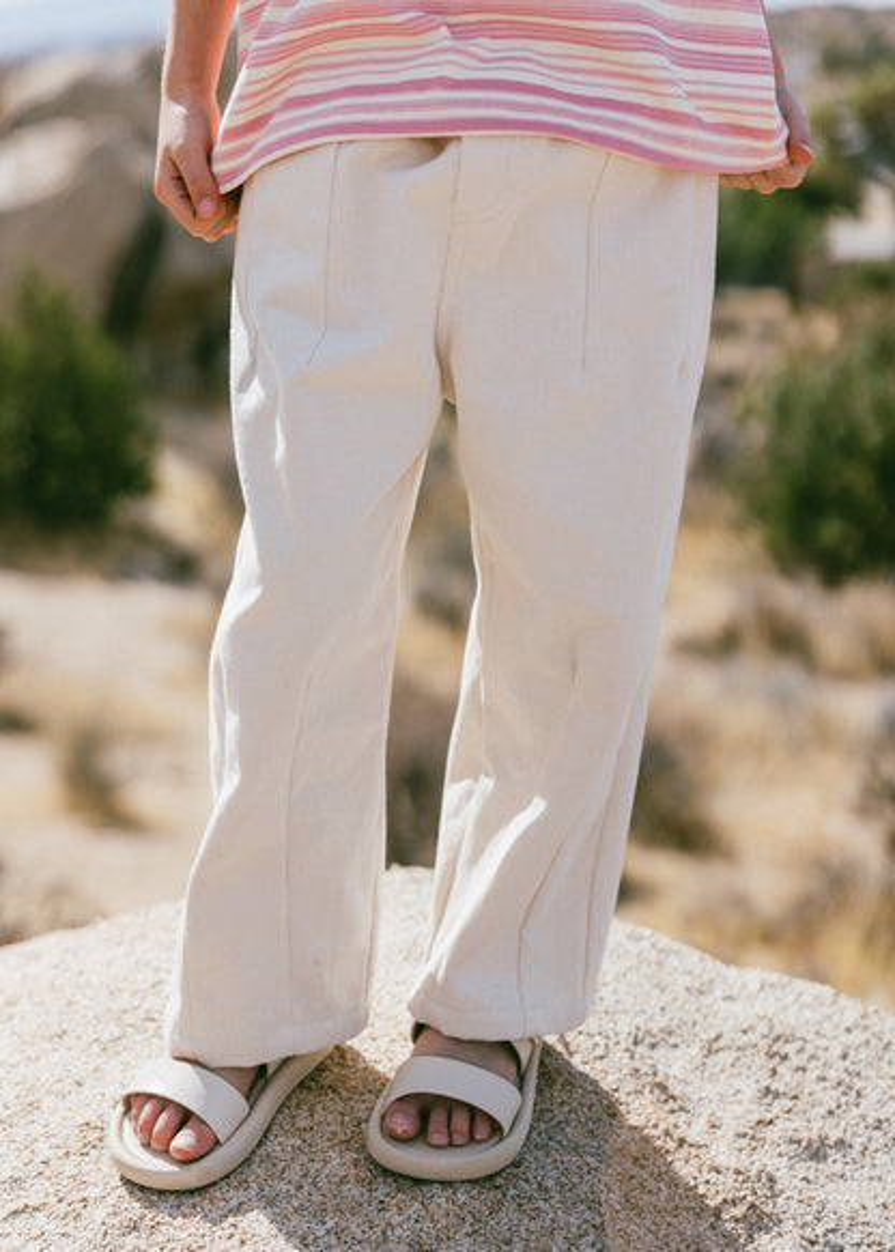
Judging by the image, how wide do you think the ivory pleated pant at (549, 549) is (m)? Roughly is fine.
The ivory pleated pant at (549, 549): about 0.3 metres.
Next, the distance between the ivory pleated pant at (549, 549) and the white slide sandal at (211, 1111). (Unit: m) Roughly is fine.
0.4 metres or so.
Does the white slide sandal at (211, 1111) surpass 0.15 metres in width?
no
